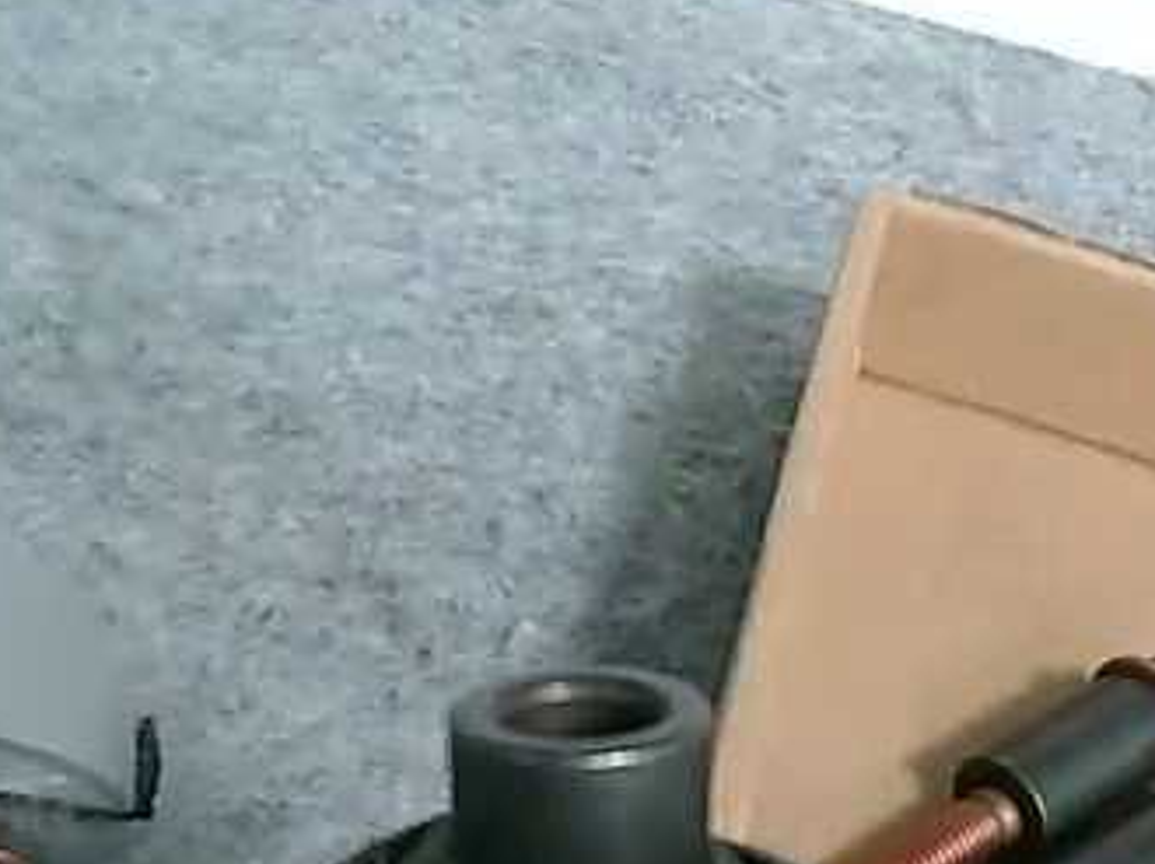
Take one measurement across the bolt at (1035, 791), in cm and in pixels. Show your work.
Actual span ≈ 1.4 cm
Edge pixels: (1006, 749), (1062, 830)
Span in the image = √((1062 − 1006)² + (830 − 749)²) = 98 px
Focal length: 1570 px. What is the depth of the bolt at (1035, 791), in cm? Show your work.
Depth = focal length × actual span / span in the image = 1570 × 1.4 / 98 = 22.4 cm
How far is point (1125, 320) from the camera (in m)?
0.29
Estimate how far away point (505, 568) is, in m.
0.26
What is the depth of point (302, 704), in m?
0.23
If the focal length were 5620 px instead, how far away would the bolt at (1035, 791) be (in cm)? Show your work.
Depth = focal length × actual span / span in the image = 5620 × 1.4 / 98 = 80.3 cm
